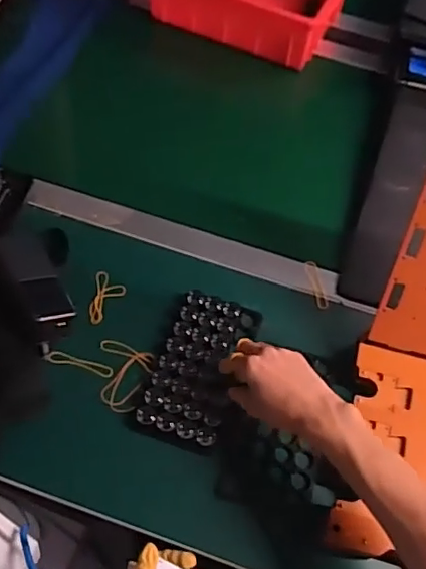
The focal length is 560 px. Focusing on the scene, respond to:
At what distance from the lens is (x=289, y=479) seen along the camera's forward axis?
59.0 centimetres

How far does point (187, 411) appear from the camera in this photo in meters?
0.613

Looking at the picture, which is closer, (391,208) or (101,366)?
(101,366)

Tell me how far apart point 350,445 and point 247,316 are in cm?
24.1

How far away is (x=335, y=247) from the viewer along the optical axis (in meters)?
0.769

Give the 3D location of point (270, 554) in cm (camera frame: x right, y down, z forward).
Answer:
(6.0, 27.7, 54.2)

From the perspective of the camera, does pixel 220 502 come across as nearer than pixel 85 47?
Yes

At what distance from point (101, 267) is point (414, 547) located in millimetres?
474

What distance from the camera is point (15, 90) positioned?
2.866ft

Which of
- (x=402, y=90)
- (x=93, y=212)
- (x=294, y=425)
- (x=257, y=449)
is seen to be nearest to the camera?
(x=294, y=425)

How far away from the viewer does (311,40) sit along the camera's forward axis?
0.903 metres

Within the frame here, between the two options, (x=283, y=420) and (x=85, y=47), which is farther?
(x=85, y=47)

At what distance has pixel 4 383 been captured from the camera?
0.614m

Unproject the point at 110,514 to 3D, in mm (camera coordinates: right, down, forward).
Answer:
(-107, 240, 554)

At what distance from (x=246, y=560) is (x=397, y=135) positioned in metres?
0.610

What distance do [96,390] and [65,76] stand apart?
0.521 m

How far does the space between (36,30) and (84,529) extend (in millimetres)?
758

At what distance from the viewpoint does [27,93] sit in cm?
87.1

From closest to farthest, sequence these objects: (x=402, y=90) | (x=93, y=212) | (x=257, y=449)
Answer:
(x=257, y=449)
(x=93, y=212)
(x=402, y=90)

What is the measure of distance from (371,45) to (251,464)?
72.6cm

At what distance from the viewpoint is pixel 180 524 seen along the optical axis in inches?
21.75

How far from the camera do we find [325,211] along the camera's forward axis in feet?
2.682

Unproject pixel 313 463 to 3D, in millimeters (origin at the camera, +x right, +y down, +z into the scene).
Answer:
(113, 200, 604)
